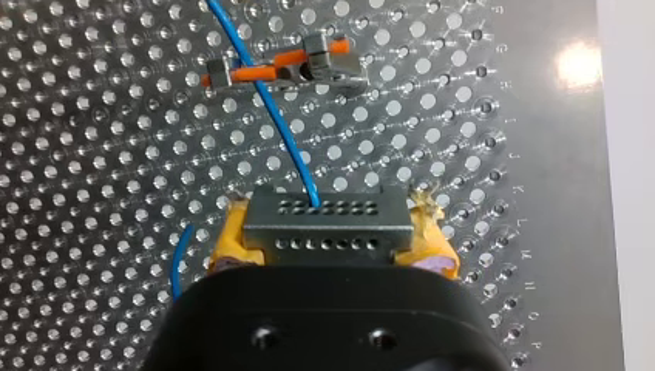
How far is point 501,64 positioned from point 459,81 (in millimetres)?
26

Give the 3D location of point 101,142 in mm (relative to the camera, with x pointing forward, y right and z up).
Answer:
(316, -154, 37)

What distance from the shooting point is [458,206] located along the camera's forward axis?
1.006 feet

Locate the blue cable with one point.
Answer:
[275,118]

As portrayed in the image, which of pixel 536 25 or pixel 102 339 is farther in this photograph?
pixel 102 339

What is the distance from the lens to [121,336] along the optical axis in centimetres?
34.7

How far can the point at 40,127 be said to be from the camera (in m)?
0.321

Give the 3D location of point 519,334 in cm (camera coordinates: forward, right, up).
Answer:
(31.8, 13.0, -9.3)

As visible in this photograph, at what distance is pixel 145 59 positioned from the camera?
298 millimetres

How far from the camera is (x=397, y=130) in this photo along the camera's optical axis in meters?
0.294

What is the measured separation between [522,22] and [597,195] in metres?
0.115

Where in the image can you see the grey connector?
(329, 224)

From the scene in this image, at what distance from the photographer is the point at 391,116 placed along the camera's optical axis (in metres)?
0.292

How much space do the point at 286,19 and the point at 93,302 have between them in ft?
0.809

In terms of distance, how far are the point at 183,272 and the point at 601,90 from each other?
29.3 cm

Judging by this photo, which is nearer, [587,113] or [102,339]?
[587,113]

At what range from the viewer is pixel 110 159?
317mm

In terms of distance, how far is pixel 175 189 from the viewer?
0.314m
